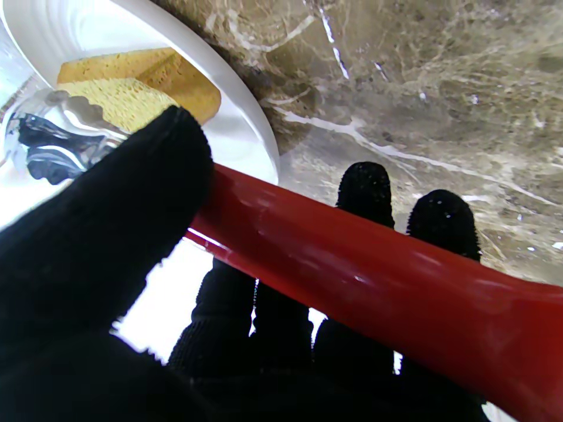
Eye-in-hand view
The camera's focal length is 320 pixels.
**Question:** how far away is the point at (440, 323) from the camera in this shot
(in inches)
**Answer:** 3.2 inches.

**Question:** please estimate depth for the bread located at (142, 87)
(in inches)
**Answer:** 9.5 inches.

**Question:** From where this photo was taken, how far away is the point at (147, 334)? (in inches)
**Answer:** 22.4 inches.

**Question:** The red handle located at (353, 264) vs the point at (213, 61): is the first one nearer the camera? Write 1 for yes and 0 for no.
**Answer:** 1

